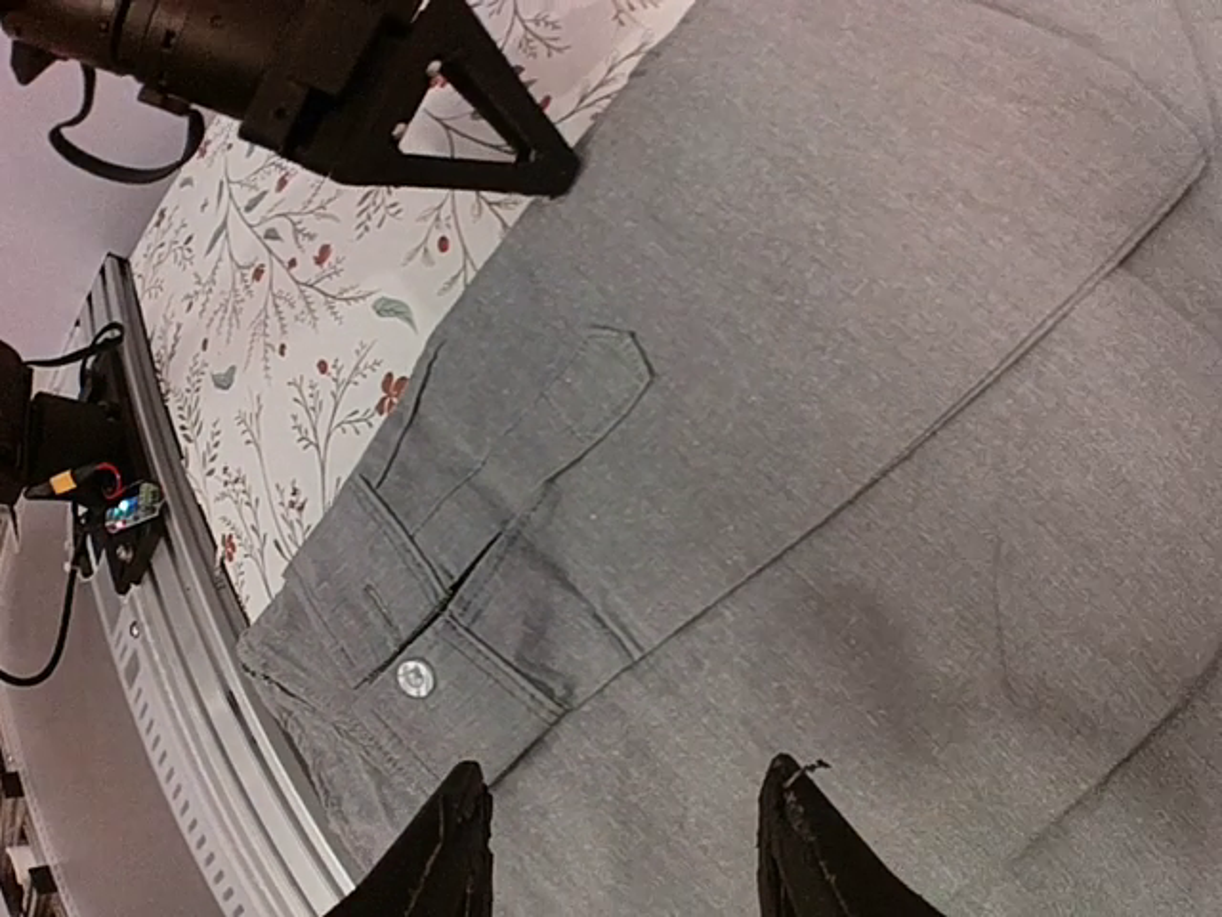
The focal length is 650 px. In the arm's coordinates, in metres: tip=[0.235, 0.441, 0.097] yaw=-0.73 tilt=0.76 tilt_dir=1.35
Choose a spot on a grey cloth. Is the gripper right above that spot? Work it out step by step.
Grey cloth: pixel (804, 444)
Spot straight below the gripper: (748, 701)
Gap right in the image ≈ 0.019 m
Gap up in the image ≈ 0.069 m
Image right, in the arm's axes = (cos(yaw), sin(yaw)) = (cos(-0.73), sin(-0.73)) = (0.745, -0.667)
Image up, in the arm's axes = (-sin(yaw), cos(yaw)) = (0.667, 0.745)
Move = gap right × image right + gap up × image up = 0.019 × (0.745, -0.667) + 0.069 × (0.667, 0.745) = (0.060, 0.039) m
Goal = tip + move = (0.235, 0.441) + (0.060, 0.039) = (0.295, 0.480) m
Distance to move = √(0.060² + 0.039²) = 0.072 m
Lined up (within 0.02 m)? 0.072 ≥ 0.02, so no
